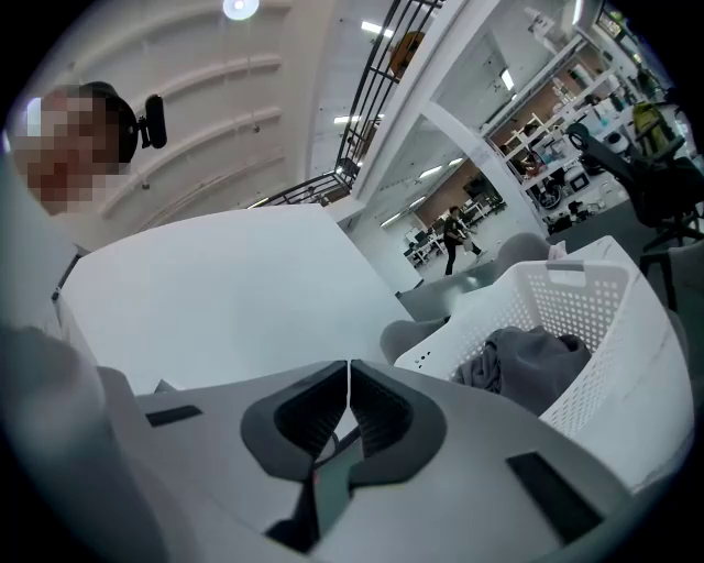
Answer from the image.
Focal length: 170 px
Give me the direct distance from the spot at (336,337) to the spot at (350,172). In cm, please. 421
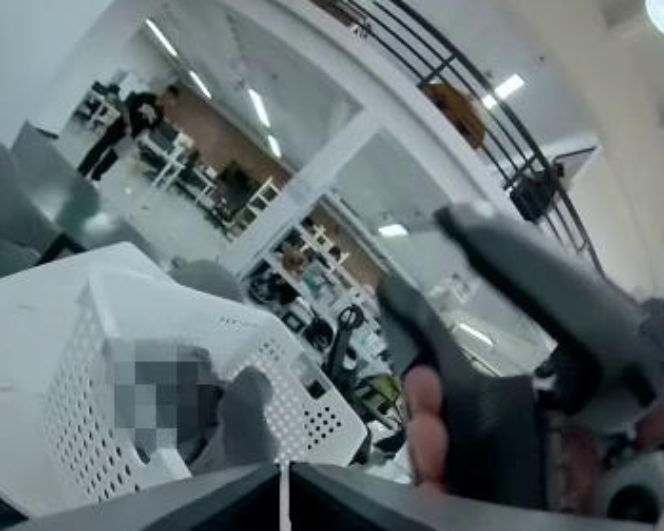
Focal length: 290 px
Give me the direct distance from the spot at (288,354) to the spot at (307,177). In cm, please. 238
